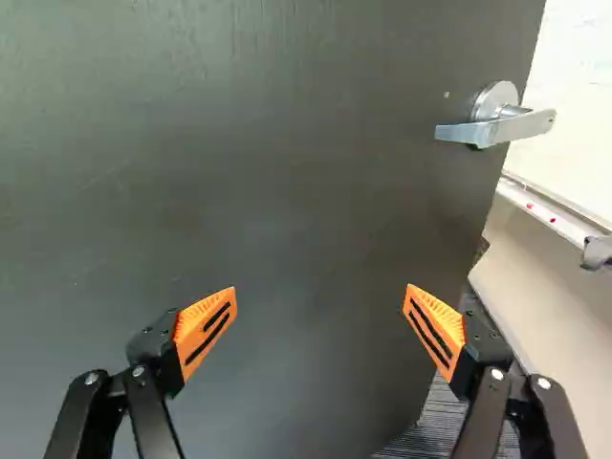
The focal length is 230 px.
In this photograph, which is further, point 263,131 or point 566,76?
point 566,76

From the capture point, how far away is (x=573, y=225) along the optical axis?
652 mm

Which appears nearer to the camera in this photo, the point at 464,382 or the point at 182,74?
the point at 464,382

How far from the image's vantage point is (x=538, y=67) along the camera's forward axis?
31.03 inches

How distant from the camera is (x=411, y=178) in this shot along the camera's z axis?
307 millimetres

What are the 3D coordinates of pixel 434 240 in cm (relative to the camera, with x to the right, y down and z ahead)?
(20.6, 0.1, 38.9)

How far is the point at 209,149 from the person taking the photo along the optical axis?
7.93 inches

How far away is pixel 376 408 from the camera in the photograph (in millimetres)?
613

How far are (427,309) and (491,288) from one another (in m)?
1.413

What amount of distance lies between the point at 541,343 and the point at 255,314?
118.9 centimetres

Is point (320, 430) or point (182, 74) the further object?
point (320, 430)

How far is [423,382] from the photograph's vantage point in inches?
26.62

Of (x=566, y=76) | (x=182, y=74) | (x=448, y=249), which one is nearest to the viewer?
(x=182, y=74)

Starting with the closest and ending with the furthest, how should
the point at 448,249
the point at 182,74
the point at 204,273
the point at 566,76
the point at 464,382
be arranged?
the point at 464,382
the point at 182,74
the point at 204,273
the point at 448,249
the point at 566,76

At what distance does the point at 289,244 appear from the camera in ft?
0.910

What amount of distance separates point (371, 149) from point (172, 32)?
0.664 ft

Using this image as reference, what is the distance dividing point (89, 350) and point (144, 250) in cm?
13.5

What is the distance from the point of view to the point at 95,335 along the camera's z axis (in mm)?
233

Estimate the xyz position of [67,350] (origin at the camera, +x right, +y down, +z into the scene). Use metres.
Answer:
(-0.256, 0.114, 0.228)

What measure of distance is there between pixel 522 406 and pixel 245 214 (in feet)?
0.790

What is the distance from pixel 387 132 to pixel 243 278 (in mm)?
241

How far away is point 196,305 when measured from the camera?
14.6 cm

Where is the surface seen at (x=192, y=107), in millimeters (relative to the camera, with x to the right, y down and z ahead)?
(-98, -108, 184)
